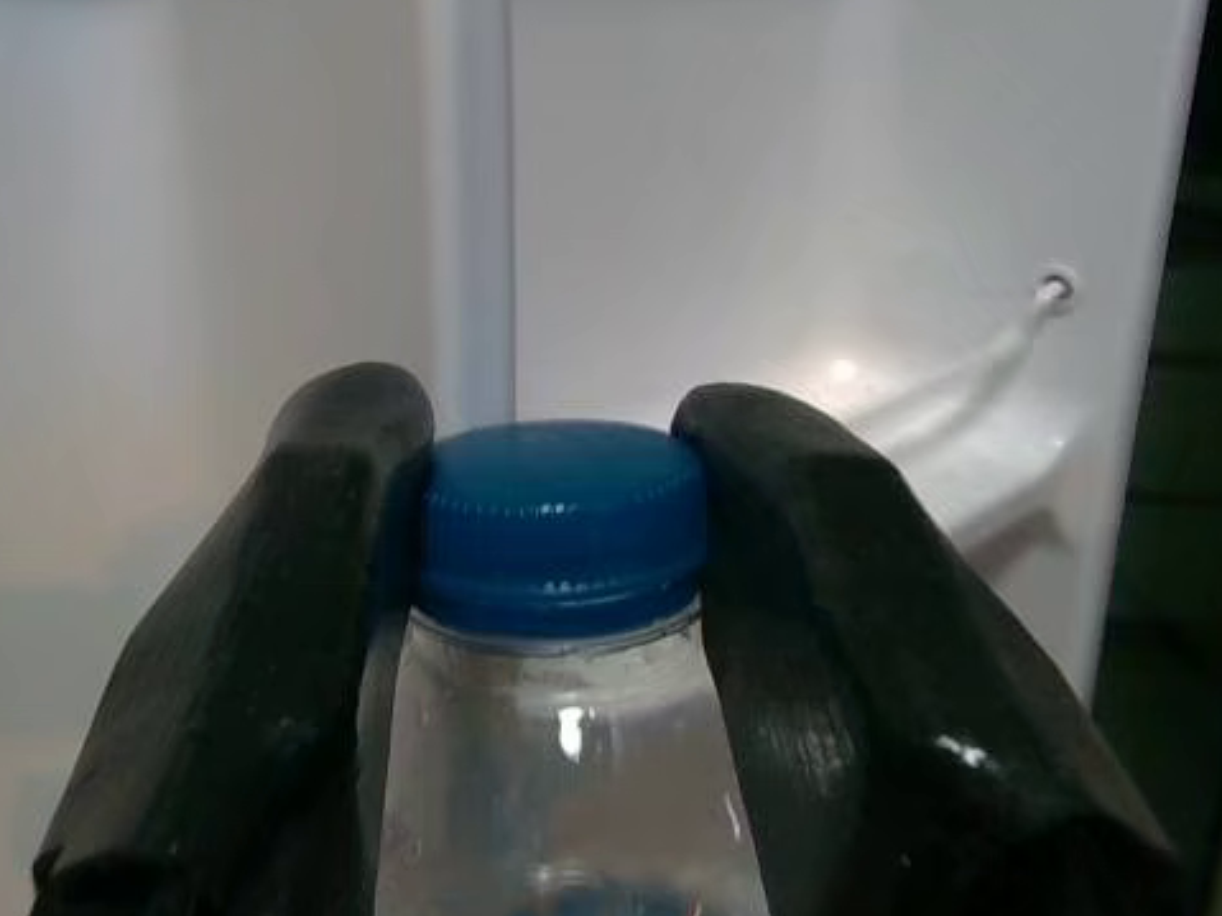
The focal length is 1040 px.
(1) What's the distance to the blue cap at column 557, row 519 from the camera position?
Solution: It's about 8.5 cm away.
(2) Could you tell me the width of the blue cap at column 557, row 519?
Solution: I'd estimate 2.4 cm.
